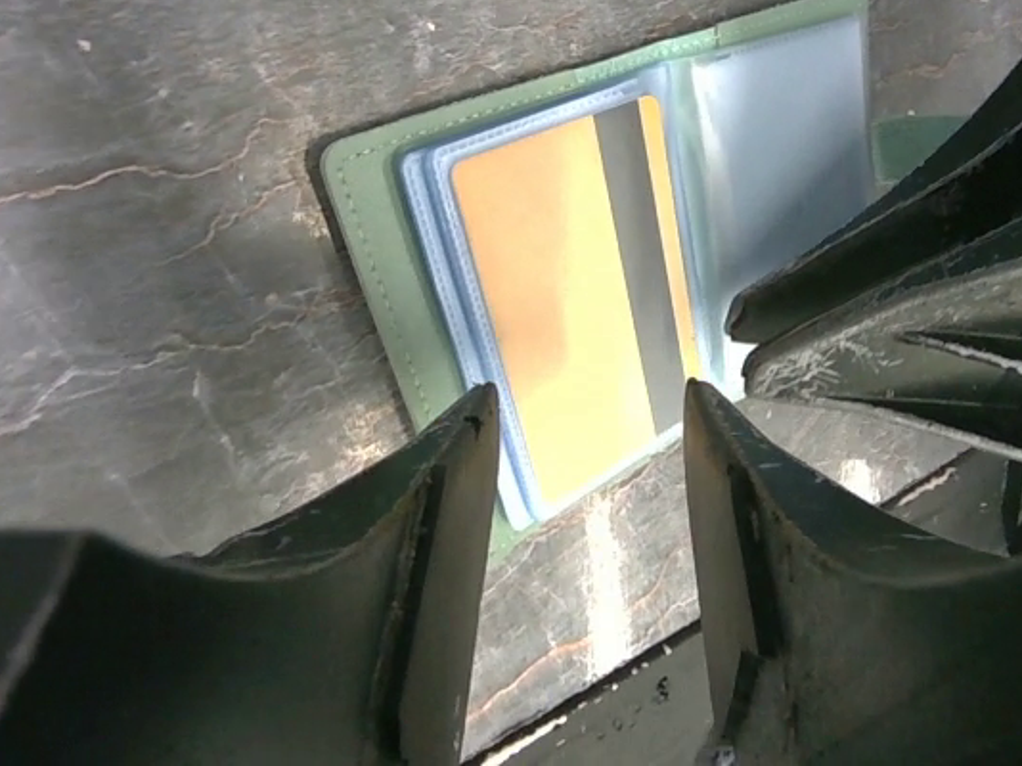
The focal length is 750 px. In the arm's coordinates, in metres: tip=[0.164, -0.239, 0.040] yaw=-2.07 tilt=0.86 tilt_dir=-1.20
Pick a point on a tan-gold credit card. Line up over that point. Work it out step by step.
Tan-gold credit card: pixel (569, 215)
Going straight down, the gripper lands at: (506, 367)
Error right in the picture: about 0.017 m
Error up in the picture: about 0.034 m
Picture right, in the arm's axes = (cos(yaw), sin(yaw)) = (cos(-2.07), sin(-2.07)) = (-0.479, -0.878)
Picture up, in the arm's axes = (-sin(yaw), cos(yaw)) = (0.878, -0.479)
Move = error right * picture right + error up * picture up = 0.017 * (-0.479, -0.878) + 0.034 * (0.878, -0.479) = (0.022, -0.031) m
Goal = tip + move = (0.164, -0.239) + (0.022, -0.031) = (0.186, -0.270) m
Length of the move = sqrt(0.022^2 + (-0.031)^2) = 0.038 m
Lined up to begin with (within 0.02 m)? 0.038 >= 0.02, so no
